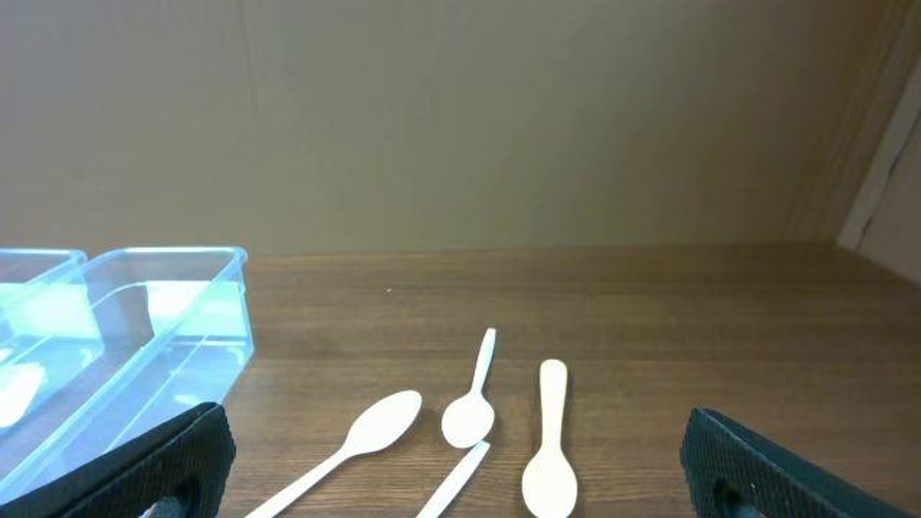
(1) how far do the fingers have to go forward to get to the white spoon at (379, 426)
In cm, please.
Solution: 19 centimeters from the fingertips.
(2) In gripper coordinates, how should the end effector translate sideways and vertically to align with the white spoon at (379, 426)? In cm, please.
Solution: It's 6 centimeters to the left and 18 centimeters down.
